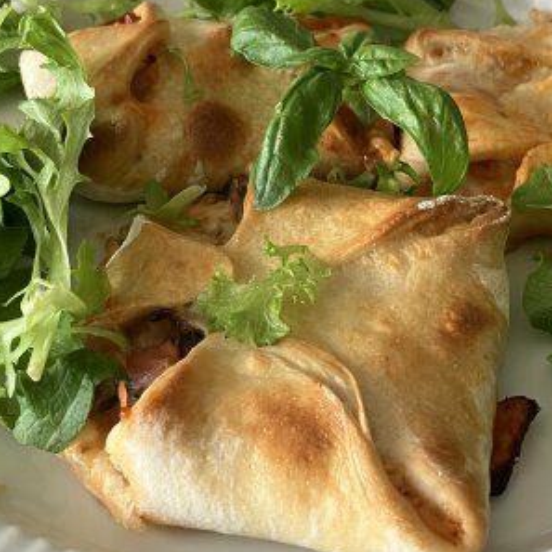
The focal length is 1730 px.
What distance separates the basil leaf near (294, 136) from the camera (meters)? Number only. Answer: 0.472
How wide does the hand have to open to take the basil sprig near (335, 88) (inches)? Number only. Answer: 2.7
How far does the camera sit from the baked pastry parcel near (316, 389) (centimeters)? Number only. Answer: 43.6
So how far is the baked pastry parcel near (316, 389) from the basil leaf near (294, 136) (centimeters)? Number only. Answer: 7.4
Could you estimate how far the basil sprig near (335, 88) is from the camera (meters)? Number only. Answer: 0.480
